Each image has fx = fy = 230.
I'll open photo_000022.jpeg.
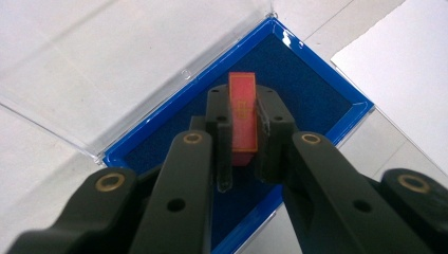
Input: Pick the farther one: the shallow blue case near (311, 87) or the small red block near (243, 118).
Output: the shallow blue case
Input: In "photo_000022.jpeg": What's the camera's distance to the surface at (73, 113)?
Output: 0.143 metres
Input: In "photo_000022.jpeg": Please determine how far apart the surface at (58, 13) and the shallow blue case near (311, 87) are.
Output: 0.179 metres
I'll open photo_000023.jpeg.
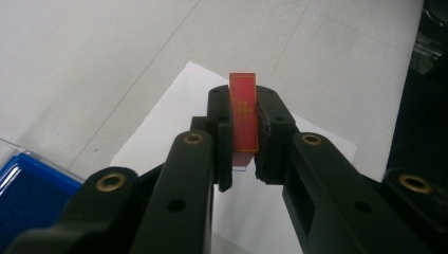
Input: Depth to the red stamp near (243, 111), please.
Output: 0.105 metres
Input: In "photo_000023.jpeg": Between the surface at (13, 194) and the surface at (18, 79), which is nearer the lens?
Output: the surface at (13, 194)
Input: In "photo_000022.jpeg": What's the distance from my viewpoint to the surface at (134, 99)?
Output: 0.146 metres
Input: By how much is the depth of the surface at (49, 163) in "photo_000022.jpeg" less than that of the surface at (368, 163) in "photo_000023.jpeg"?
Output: 0.037 metres
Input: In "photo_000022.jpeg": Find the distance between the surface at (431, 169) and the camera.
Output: 0.137 metres
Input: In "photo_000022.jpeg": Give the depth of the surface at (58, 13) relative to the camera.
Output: 0.160 metres
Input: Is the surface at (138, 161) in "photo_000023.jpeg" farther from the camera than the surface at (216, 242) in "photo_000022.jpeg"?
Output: yes
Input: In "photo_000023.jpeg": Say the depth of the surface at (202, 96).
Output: 0.179 metres
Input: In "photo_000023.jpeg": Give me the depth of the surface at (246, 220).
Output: 0.150 metres
